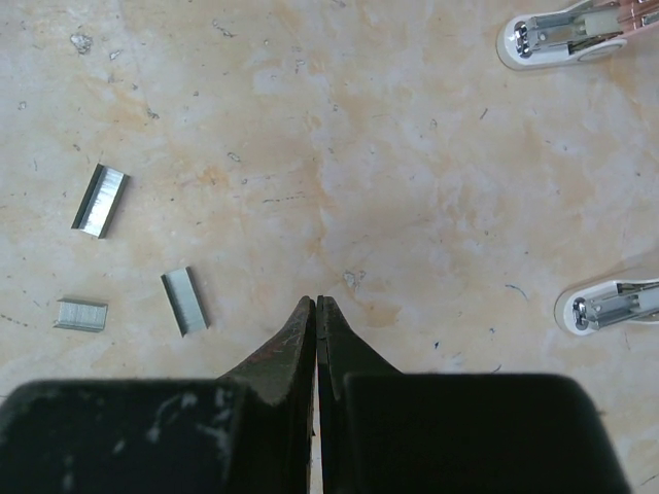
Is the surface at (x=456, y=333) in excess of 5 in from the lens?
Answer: yes
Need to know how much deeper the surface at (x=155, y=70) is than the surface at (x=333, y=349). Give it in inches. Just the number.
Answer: 3.9
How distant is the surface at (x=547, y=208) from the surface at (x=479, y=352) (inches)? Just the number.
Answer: 3.7
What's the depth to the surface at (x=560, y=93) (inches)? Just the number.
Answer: 9.2
